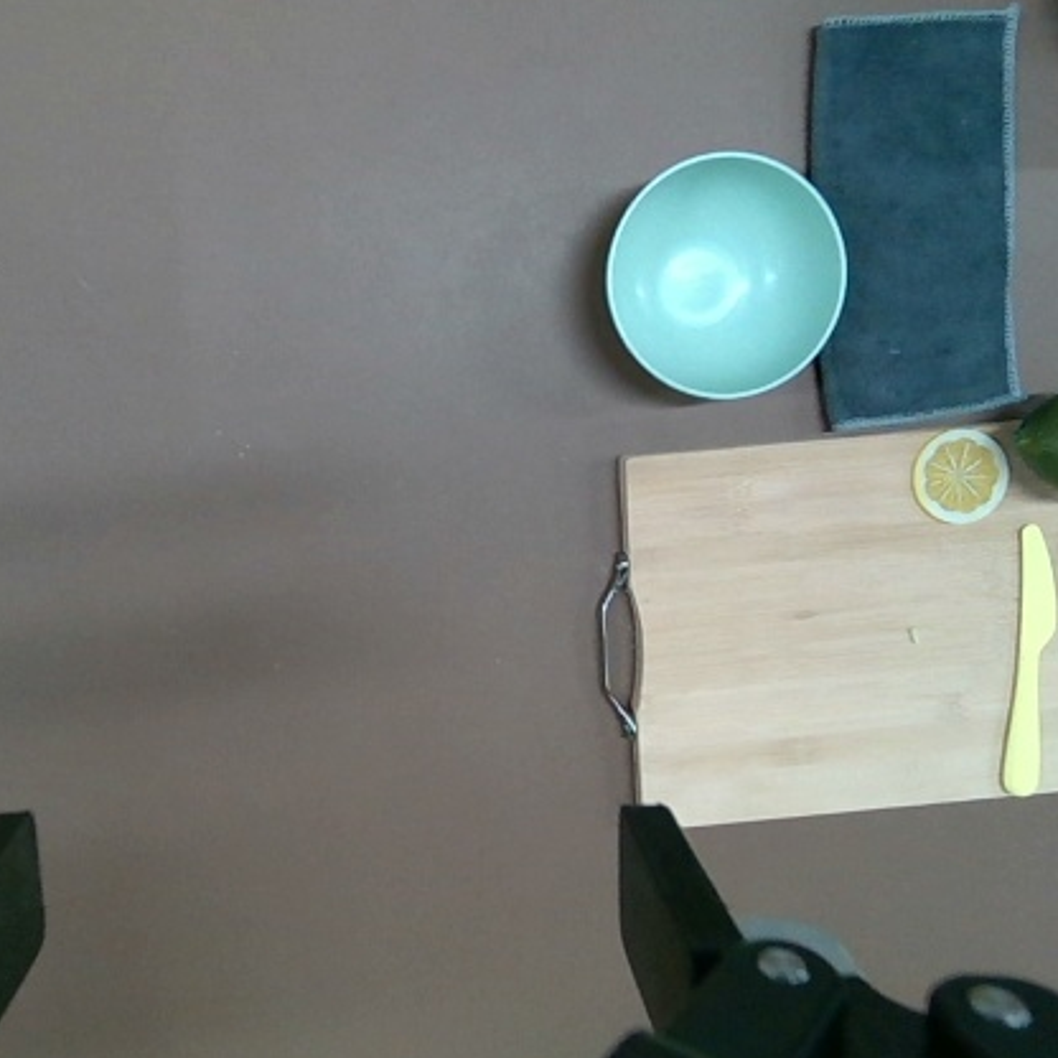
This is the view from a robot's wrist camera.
I'm about to grab the green bowl. How wide is it, in mm? -> 129 millimeters
In this picture, how far from the camera is the cutting board, in mm? -> 602 millimeters
What's the depth to the green bowl, in mm? -> 573 millimeters
